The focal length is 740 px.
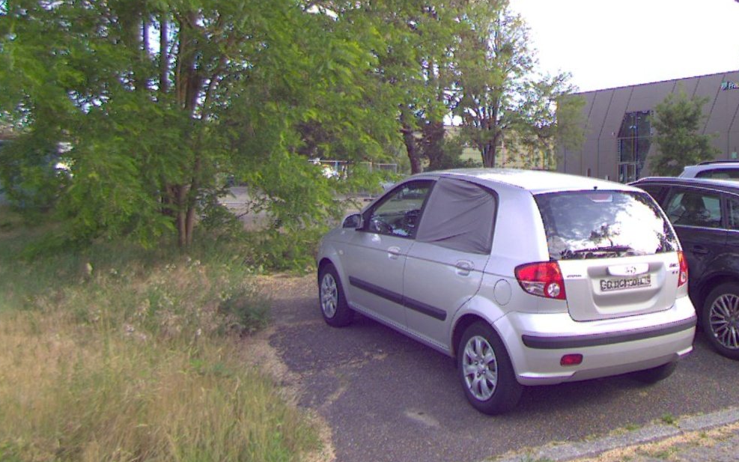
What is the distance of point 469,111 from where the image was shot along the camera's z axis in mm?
47384

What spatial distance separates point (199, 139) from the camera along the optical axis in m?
9.54

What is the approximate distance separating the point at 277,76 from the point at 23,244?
3.73 metres

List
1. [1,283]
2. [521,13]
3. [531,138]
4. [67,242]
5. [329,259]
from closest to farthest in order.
[329,259]
[1,283]
[67,242]
[521,13]
[531,138]

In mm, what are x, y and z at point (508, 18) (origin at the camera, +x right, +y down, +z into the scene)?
(8553, -12522, 43791)

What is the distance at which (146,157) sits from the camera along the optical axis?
24.5 feet

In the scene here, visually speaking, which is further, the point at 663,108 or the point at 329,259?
the point at 663,108

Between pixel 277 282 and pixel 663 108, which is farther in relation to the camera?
pixel 663 108

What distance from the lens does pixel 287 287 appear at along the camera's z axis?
858 centimetres

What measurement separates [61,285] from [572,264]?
5683 millimetres

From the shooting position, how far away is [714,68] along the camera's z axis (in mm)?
59768

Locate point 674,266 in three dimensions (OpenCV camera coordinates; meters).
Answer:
(2.08, 0.24, 4.87)

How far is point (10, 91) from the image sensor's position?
6828 millimetres

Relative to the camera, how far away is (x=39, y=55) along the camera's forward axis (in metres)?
7.73

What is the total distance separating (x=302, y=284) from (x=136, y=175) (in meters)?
2.23

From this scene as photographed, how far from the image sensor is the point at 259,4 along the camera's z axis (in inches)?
259

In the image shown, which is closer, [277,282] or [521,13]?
[277,282]

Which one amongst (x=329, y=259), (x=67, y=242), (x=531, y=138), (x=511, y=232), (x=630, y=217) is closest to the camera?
(x=511, y=232)

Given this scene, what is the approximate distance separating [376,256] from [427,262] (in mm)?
821

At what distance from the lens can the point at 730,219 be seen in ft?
19.8

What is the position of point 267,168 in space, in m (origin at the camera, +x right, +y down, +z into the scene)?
(-0.93, -0.57, 7.00)

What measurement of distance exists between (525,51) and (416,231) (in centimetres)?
4380

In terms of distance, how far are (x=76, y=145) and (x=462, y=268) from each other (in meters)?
3.85
